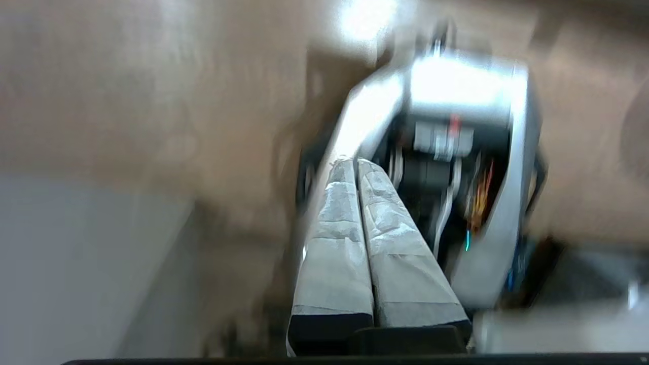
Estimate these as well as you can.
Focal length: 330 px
In this picture, how far from the camera is the surface at (599, 308), in centimeters? Number only. Answer: 92.4
Need to know if the surface at (226, 48) is further from the camera than the surface at (578, 250). (yes/no) Answer: No
How far do you reckon the surface at (186, 108) is from the surface at (566, 61), in centimeters? Number only. Answer: 104.4
The surface at (226, 48) to the surface at (578, 250), how far, in centimeters? Number only. Answer: 120.9
I need the actual distance from the surface at (599, 308) to the surface at (210, 89), not the on-screen one. [centimeters] Number only. Answer: 123.1
Can you tell how far the surface at (196, 136) is from the camera, in centimeters? Number only. Answer: 87.3
